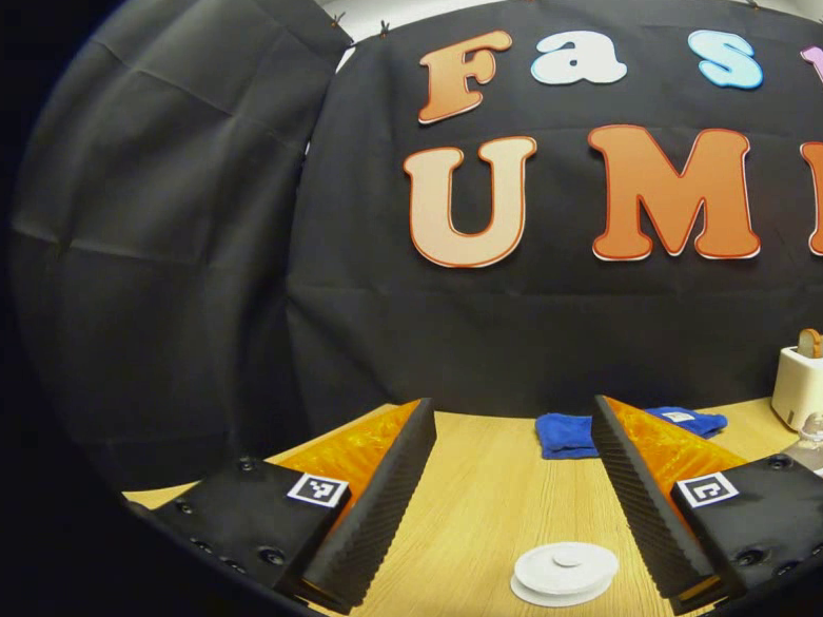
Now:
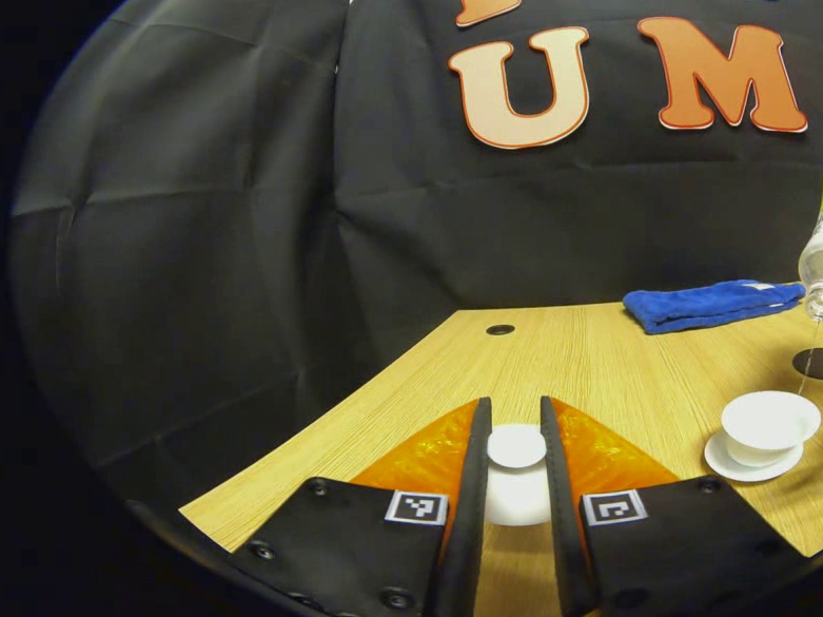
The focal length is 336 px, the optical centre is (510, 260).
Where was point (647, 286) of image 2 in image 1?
[564, 409]
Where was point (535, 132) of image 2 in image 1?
[470, 253]
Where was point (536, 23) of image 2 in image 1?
[490, 128]
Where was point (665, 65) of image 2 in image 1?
[608, 186]
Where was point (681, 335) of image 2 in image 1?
[575, 463]
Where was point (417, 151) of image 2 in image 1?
[364, 252]
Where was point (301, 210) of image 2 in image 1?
[251, 293]
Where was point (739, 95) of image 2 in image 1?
[685, 219]
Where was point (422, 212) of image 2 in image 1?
[360, 310]
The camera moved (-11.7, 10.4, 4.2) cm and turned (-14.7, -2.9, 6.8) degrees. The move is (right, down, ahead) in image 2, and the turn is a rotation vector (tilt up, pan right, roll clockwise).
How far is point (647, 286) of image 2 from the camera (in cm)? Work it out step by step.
In image 1: (564, 409)
Lens distortion: too large to triangulate
Depth ≈ 69.7 cm
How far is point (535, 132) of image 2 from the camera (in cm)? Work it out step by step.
In image 1: (470, 253)
Lens distortion: too large to triangulate
Depth ≈ 66.5 cm
